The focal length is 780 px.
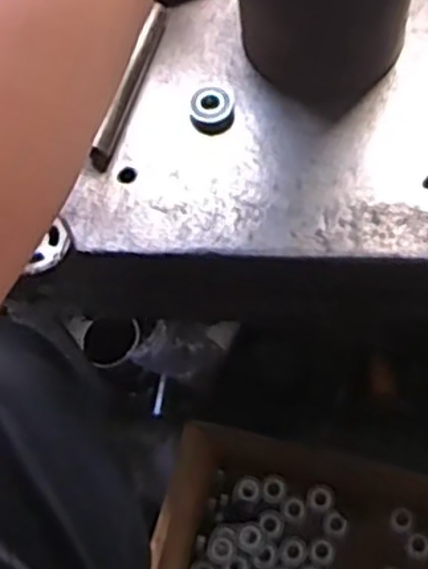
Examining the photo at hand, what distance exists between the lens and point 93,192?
1.872 ft

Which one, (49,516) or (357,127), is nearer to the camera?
(49,516)

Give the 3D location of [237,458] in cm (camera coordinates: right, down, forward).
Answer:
(2.8, 19.3, 86.5)

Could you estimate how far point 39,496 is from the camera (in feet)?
1.543

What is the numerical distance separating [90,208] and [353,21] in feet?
0.756

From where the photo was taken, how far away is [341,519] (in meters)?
0.841

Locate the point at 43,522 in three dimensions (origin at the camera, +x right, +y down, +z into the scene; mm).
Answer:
(-99, 140, 472)

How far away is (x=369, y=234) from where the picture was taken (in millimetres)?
539

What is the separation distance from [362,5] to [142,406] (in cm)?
55.1

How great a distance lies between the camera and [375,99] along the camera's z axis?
22.97 inches

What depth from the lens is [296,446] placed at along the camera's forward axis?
2.834 feet

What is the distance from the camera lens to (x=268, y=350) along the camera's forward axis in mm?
862

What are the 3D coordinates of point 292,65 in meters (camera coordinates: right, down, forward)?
(0.059, -0.166, 0.580)

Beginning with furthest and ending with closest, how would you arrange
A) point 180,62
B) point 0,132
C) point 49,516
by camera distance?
1. point 180,62
2. point 49,516
3. point 0,132

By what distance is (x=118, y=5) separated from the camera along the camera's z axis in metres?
0.302

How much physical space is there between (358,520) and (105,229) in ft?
1.542

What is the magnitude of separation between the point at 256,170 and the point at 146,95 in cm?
10.7

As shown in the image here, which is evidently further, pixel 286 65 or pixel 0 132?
pixel 286 65

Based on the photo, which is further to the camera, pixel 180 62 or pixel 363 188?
pixel 180 62

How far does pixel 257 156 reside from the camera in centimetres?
57.0

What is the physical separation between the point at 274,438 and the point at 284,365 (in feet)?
0.269

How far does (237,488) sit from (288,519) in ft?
0.210

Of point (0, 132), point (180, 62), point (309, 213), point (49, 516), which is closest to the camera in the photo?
point (0, 132)
